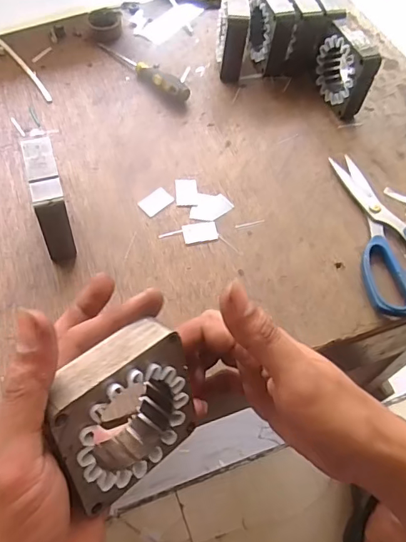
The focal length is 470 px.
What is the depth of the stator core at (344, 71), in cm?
49.3
